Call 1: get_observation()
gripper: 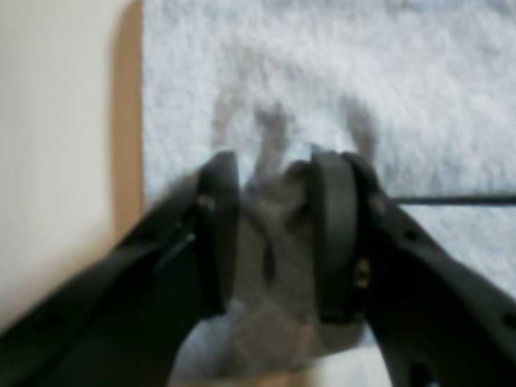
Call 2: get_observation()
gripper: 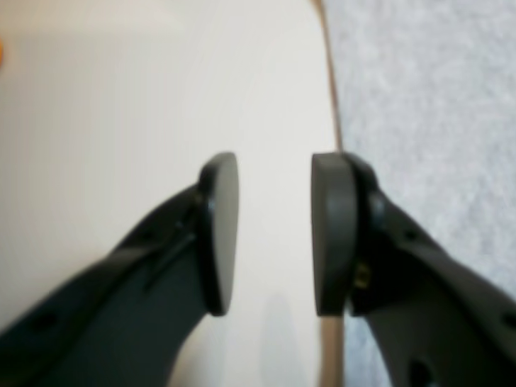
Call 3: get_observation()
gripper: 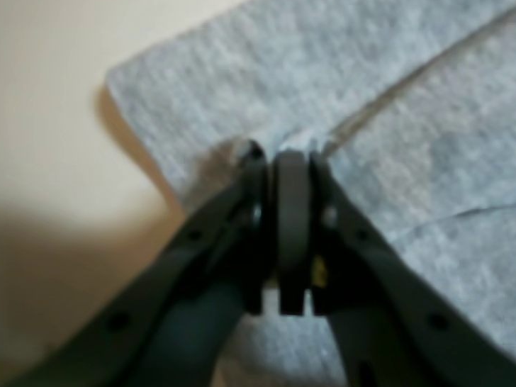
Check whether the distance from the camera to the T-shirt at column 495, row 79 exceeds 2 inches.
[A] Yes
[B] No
[A]
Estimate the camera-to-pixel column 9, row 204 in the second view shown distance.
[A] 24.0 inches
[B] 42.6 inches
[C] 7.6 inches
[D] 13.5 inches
[D]
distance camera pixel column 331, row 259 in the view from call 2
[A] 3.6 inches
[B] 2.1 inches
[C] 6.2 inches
[A]
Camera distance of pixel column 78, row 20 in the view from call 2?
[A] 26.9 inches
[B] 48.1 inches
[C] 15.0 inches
[C]
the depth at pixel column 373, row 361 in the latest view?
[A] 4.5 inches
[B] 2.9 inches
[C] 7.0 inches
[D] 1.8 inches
[B]
